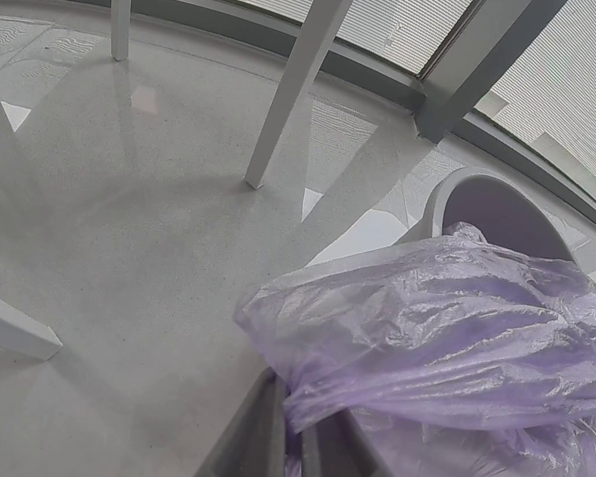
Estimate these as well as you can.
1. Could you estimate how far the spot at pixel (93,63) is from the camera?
39.9 centimetres
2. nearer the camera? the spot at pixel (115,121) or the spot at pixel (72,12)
the spot at pixel (115,121)
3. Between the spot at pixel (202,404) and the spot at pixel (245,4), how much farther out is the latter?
27.0 centimetres
